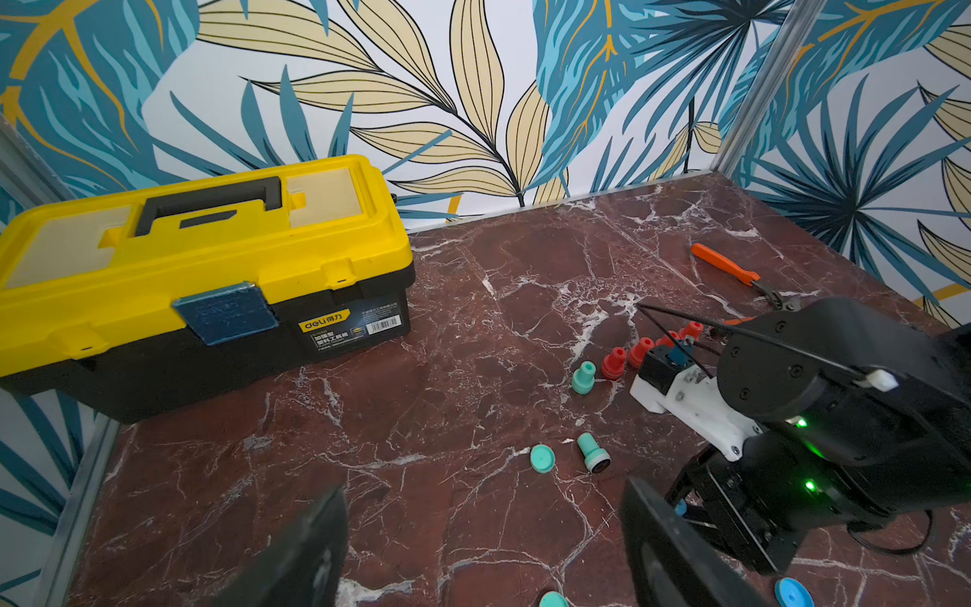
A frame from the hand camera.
- If this photo were rotated 180 degrees, which side would the yellow toolbox at (x=177, y=292) be on, right or left?
- right
- What sign is the yellow toolbox at (x=177, y=292)'s horizontal offset from centre if leftward counts as positive, positive or negative?
- positive
